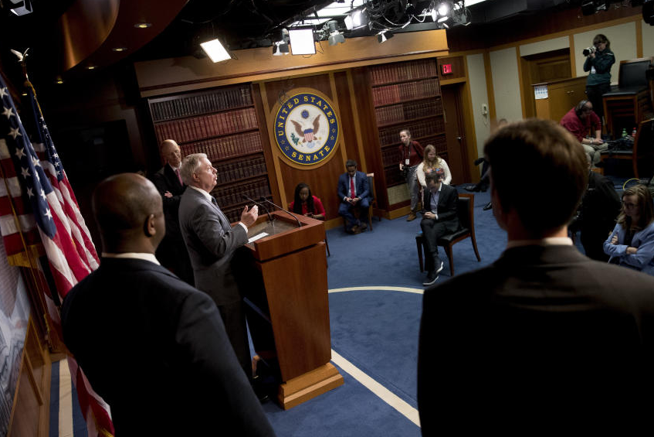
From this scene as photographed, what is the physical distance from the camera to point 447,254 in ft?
16.8

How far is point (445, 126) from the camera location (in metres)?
8.70

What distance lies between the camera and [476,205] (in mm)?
7931

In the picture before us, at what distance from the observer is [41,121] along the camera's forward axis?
11.7ft

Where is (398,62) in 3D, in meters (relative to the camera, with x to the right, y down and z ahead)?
(1.25, -2.72, 7.95)

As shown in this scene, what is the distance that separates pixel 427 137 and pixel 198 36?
435 centimetres

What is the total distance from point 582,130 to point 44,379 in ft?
22.4

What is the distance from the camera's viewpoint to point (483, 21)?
8.77 m

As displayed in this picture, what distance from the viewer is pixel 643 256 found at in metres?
3.11

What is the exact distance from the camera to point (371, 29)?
6.88m

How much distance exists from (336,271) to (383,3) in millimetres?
3272

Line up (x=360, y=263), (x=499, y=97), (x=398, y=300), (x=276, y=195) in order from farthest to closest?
1. (x=499, y=97)
2. (x=276, y=195)
3. (x=360, y=263)
4. (x=398, y=300)

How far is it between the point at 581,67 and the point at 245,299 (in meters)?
7.93

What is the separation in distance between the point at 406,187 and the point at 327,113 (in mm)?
1922

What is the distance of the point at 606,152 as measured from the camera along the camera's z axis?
20.5 ft

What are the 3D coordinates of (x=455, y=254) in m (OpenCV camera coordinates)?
(1.61, 0.46, 5.75)

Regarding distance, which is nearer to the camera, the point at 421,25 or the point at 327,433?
the point at 327,433

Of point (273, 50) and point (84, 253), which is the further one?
point (273, 50)

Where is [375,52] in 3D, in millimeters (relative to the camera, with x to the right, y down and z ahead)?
(807, -2745, 7550)

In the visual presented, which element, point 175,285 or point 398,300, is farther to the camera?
point 398,300

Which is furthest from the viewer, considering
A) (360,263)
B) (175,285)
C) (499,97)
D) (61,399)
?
(499,97)

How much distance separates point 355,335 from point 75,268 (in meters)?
2.36

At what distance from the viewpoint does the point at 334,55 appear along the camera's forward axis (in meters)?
7.24
